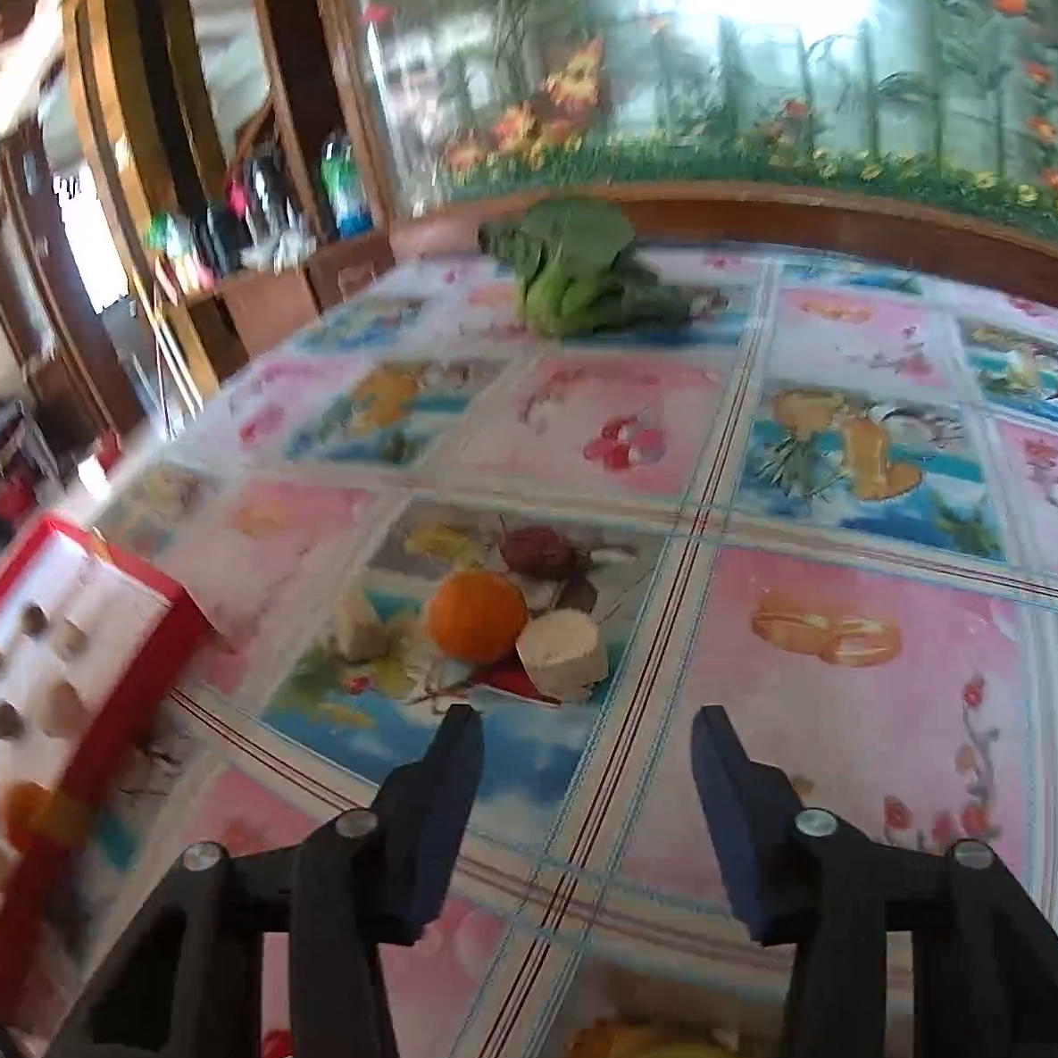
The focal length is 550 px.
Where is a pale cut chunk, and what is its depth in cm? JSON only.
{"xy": [562, 655], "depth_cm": 16.4}
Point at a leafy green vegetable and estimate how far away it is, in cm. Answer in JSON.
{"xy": [576, 276], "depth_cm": 32.5}
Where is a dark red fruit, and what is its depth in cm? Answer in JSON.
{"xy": [537, 550], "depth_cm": 19.9}
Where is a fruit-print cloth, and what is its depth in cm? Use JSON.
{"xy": [862, 615], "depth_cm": 17.6}
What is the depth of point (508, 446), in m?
0.273
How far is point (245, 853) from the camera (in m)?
0.141
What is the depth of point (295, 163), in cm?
103.7
